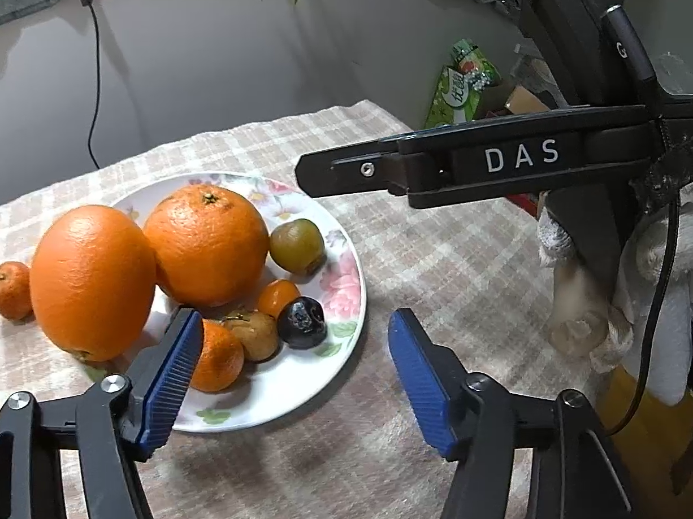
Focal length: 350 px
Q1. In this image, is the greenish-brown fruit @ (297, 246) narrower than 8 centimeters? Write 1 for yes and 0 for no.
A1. 1

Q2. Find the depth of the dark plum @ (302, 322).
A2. It's 16.4 centimeters away.

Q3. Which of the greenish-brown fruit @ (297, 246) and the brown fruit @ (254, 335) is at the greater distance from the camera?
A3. It would be the greenish-brown fruit.

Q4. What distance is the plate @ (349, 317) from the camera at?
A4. Looks like 17.6 centimeters.

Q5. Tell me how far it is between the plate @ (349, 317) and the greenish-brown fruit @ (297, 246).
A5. They're about 4.8 centimeters apart.

